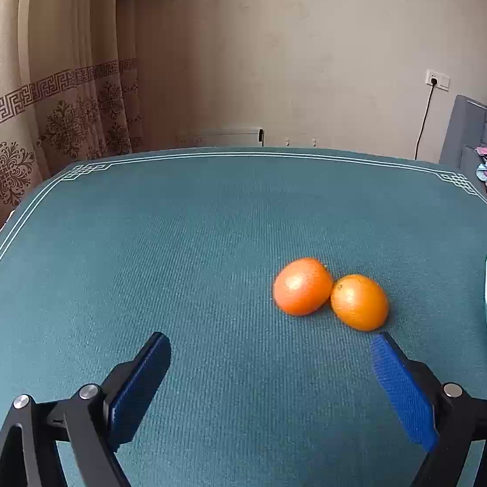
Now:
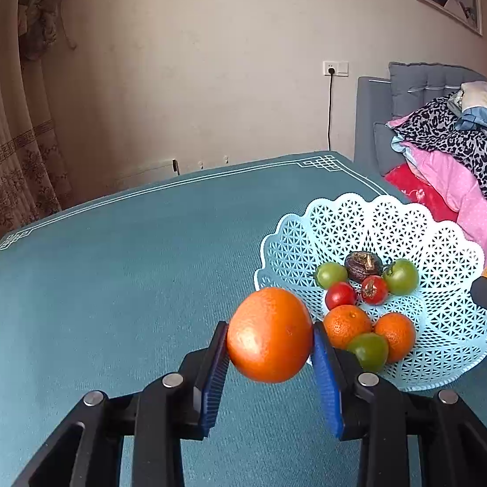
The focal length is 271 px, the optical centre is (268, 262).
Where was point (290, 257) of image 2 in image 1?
out of view
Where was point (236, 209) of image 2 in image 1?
[397, 210]
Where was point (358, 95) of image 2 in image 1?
[453, 112]
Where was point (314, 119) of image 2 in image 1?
[407, 125]
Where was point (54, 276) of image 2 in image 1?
[153, 235]
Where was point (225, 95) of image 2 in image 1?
[327, 78]
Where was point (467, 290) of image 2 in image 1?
out of view
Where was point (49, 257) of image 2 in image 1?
[141, 205]
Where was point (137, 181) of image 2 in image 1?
[218, 142]
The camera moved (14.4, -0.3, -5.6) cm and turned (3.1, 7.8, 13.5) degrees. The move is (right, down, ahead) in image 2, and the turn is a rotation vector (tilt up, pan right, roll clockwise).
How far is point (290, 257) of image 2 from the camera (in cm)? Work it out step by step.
In image 1: out of view, so can't triangulate
Depth: about 25.6 cm
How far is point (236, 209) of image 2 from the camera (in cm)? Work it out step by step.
In image 1: (397, 210)
Lens distortion: too large to triangulate
Depth: about 37.7 cm
